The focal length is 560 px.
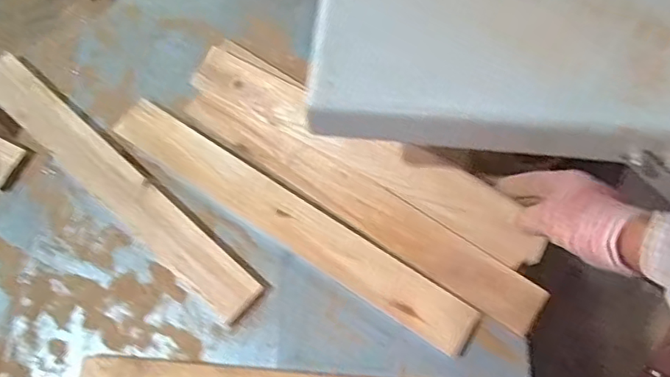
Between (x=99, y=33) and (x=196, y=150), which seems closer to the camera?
(x=196, y=150)

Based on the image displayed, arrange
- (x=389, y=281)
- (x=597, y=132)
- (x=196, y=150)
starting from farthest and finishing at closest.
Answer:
(x=196, y=150) → (x=389, y=281) → (x=597, y=132)

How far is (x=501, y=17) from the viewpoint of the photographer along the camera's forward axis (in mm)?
508

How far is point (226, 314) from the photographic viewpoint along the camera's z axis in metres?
0.648

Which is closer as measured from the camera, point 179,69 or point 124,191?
point 124,191

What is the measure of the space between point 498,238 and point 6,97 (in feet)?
2.116

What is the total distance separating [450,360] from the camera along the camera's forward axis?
641mm

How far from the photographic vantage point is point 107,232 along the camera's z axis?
698mm

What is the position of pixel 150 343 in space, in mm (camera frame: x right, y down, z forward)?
(-215, 181, 654)

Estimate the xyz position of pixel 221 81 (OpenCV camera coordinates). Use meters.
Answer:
(-0.147, -0.140, 0.732)

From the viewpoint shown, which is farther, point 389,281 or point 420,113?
point 389,281

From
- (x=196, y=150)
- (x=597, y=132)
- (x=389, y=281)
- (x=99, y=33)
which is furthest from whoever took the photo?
(x=99, y=33)

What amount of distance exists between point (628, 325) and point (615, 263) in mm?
937

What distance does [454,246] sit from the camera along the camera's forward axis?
2.196ft

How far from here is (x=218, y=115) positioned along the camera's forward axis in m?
0.738

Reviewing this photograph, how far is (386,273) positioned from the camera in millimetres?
659

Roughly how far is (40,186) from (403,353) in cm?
50.4

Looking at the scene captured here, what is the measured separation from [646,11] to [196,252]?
0.530m

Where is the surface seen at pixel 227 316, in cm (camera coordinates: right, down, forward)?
(-12.4, 14.7, 64.8)

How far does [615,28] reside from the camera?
19.32 inches

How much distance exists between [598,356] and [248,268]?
1.047 m

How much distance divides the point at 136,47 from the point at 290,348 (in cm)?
47.3

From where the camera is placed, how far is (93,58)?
2.593ft
